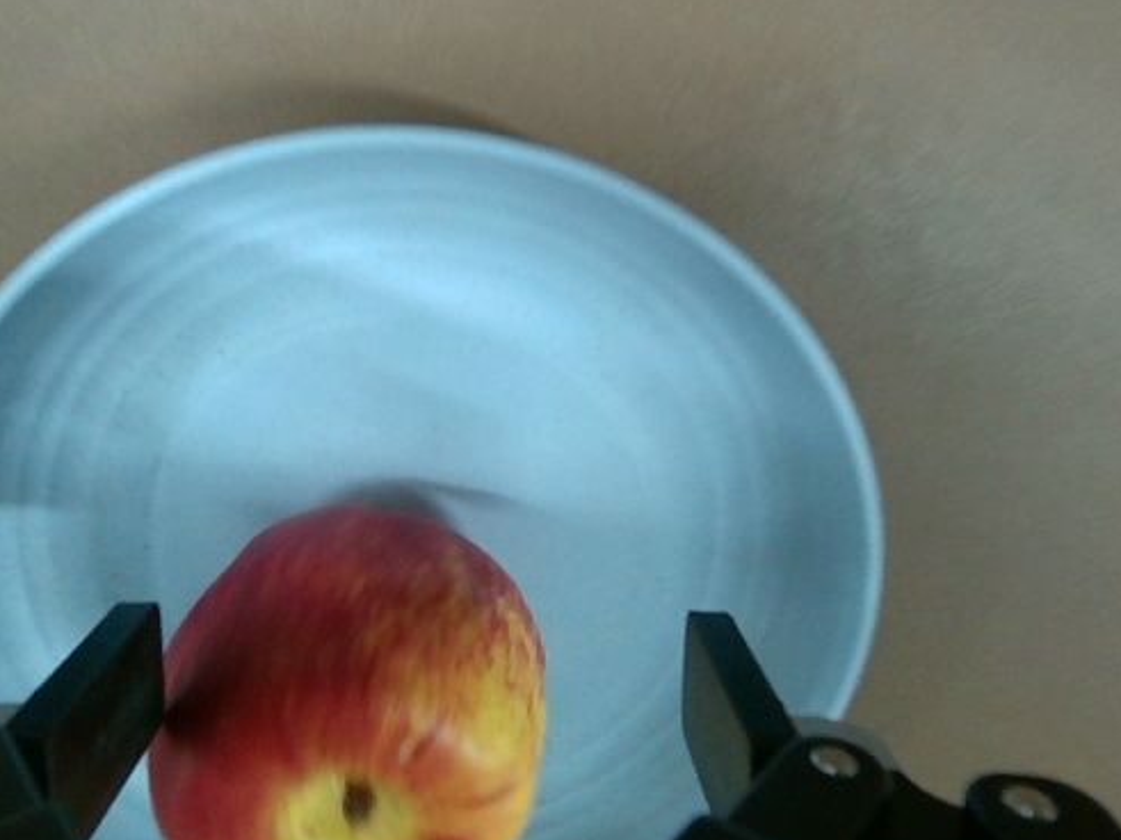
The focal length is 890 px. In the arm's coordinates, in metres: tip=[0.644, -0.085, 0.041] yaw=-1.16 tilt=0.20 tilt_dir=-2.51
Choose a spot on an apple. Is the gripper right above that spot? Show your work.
Apple: at (359, 715)
Spot straight below the gripper: (424, 661)
Offset right in the picture ≈ -0.008 m
Offset up in the picture ≈ 0.016 m (as if seen from straight overhead; perspective puts the point's pixel below the landing spot)
Picture right, in the arm's axes = (cos(yaw), sin(yaw)) = (cos(-1.16), sin(-1.16)) = (0.399, -0.917)
Picture up, in the arm's axes = (-sin(yaw), cos(yaw)) = (0.917, 0.399)
Move = offset right * picture right + offset up * picture up = -0.008 * (0.399, -0.917) + 0.016 * (0.917, 0.399) = (0.011, 0.014) m
New position = tip + move = (0.644, -0.085) + (0.011, 0.014) = (0.655, -0.071) m
Distance to move = sqrt(0.011^2 + 0.014^2) = 0.018 m
Lined up (within 0.02 m)? 0.018 < 0.02, so yes
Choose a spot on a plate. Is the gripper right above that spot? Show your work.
Plate: at (464, 318)
Spot straight below the gripper: (424, 661)
Offset right in the picture ≈ 0.010 m
Offset up in the picture ≈ 0.057 m
Picture right, in the arm's axes = (cos(yaw), sin(yaw)) = (cos(-1.16), sin(-1.16)) = (0.399, -0.917)
Picture up, in the arm's axes = (-sin(yaw), cos(yaw)) = (0.917, 0.399)
Move = offset right * picture right + offset up * picture up = 0.010 * (0.399, -0.917) + 0.057 * (0.917, 0.399) = (0.056, 0.014) m
New position = tip + move = (0.644, -0.085) + (0.056, 0.014) = (0.700, -0.071) m
Distance to move = sqrt(0.056^2 + 0.014^2) = 0.058 m
Lined up (within 0.02 m)? 0.058 >= 0.02, so no
